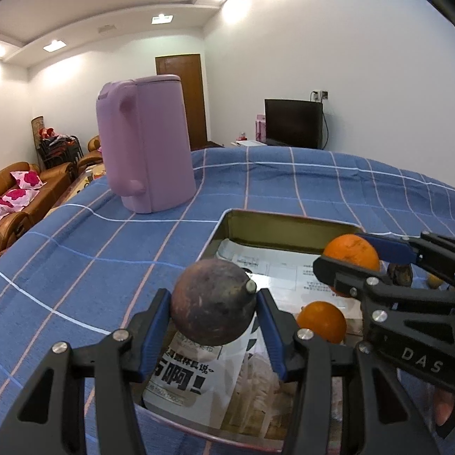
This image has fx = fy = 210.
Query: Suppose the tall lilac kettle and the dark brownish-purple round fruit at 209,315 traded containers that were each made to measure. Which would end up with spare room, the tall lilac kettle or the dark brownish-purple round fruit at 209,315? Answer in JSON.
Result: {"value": "the dark brownish-purple round fruit"}
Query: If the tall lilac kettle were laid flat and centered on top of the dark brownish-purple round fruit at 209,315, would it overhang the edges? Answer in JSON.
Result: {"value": "yes"}
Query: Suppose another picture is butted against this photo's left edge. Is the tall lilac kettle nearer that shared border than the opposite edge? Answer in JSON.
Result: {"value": "yes"}
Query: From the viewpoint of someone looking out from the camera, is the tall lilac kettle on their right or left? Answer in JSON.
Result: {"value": "left"}
